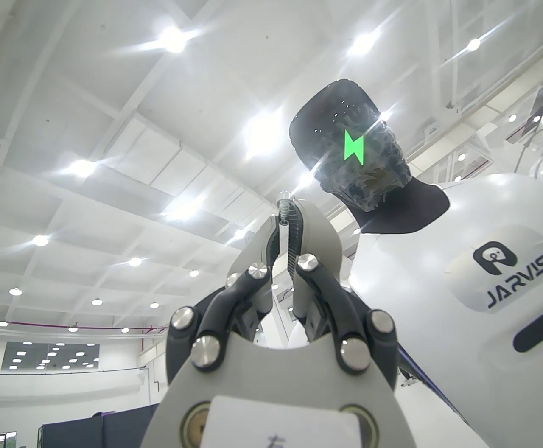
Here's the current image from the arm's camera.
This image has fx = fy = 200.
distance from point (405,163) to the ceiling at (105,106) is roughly 4805 mm
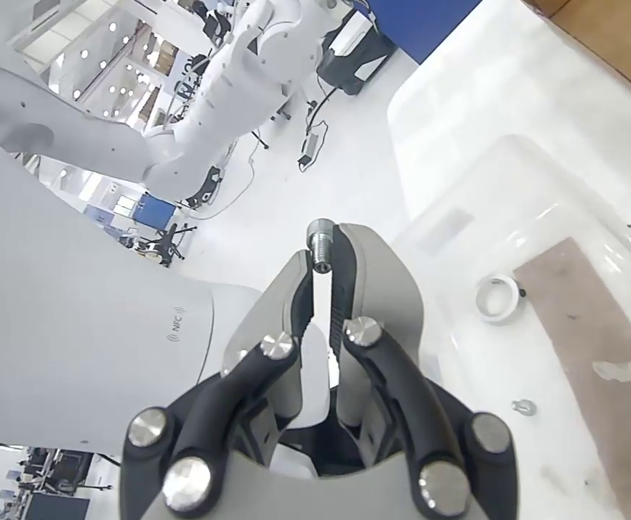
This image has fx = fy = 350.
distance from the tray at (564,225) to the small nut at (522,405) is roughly 166 mm
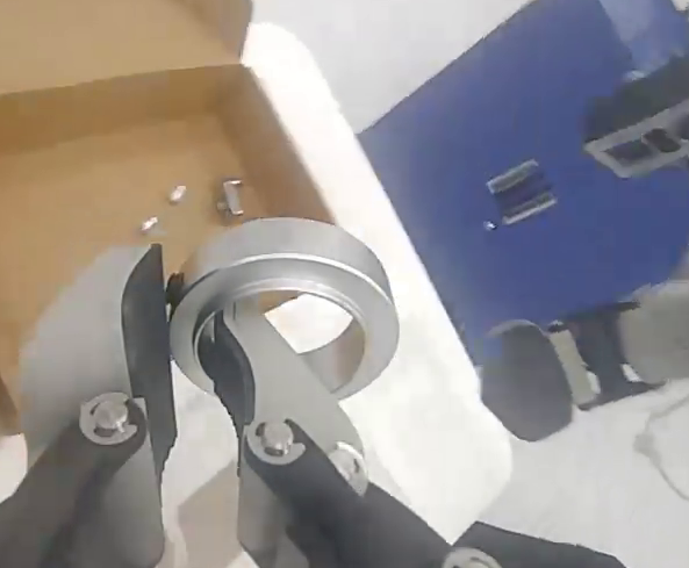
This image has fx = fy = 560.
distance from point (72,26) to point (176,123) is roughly 129 mm
